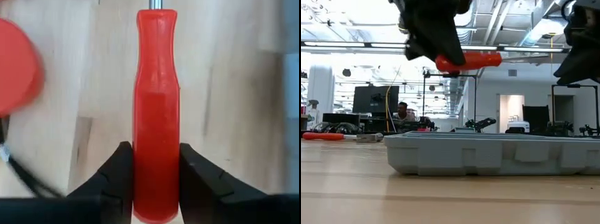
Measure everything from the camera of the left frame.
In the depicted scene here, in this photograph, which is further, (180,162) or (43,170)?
(43,170)

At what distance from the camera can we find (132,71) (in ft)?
0.548

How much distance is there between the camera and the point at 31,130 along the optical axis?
0.497ft

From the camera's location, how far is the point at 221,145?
0.177 metres

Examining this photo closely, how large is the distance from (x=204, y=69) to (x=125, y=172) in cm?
12.8

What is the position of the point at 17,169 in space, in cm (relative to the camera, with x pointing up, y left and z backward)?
(-3.9, 9.0, -14.6)

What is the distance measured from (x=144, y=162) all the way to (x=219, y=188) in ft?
0.105

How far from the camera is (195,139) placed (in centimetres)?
17.3

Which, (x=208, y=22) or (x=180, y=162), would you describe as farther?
(x=208, y=22)

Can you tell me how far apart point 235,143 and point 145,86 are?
0.118m

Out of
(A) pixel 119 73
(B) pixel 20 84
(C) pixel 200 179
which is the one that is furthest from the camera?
(A) pixel 119 73

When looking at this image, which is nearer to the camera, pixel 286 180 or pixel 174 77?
pixel 174 77

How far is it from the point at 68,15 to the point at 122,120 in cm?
8.6

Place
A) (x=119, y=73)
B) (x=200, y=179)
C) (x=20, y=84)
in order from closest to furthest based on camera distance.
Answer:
(x=200, y=179)
(x=20, y=84)
(x=119, y=73)

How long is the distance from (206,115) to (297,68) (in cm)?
6.8

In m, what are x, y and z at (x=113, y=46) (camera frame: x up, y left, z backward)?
(0.048, 0.027, -0.165)

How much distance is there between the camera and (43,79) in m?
0.153

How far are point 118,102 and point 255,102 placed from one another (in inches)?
4.28

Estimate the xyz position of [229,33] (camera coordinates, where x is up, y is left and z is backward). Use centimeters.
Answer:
(6.2, -6.3, -18.3)

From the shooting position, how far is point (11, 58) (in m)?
0.133

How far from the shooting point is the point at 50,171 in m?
0.152

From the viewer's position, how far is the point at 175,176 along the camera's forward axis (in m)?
0.090

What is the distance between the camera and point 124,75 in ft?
0.544
